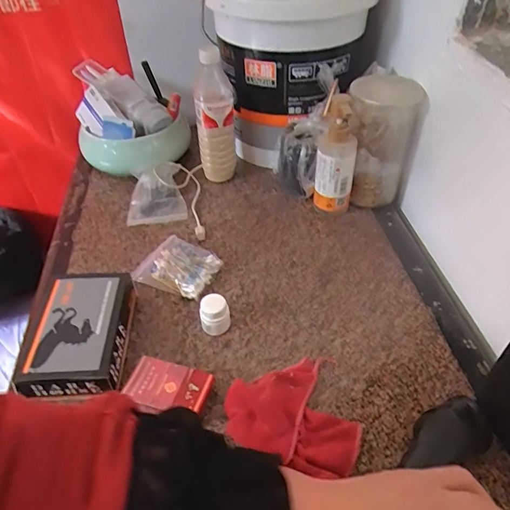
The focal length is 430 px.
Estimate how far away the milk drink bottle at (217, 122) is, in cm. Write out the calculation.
Edges: (211, 45), (217, 183)
Actual size ≈ 24.0 cm
Apparent size = √((217 − 211)² + (183 − 45)²) = 138 px
Depth = focal length × actual size ÷ apparent size = 430 × 24.0 ÷ 138 = 74.8 cm
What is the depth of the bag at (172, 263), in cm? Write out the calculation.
Edges: (147, 255), (210, 283)
Actual size ≈ 10.0 cm
Apparent size = √((210 − 147)² + (283 − 255)²) = 69 px
Depth = focal length × actual size ÷ apparent size = 430 × 10.0 ÷ 69 = 62.3 cm
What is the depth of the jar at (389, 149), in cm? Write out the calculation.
Edges: (386, 74), (388, 204)
Actual size ≈ 21.9 cm
Apparent size = √((388 − 386)² + (204 − 74)²) = 130 px
Depth = focal length × actual size ÷ apparent size = 430 × 21.9 ÷ 130 = 72.4 cm
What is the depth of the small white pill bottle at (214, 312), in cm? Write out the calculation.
Edges: (214, 293), (214, 336)
Actual size ≈ 5.5 cm
Apparent size = 336 − 293 = 43 px
Depth = focal length × actual size ÷ apparent size = 430 × 5.5 ÷ 43 = 55.0 cm
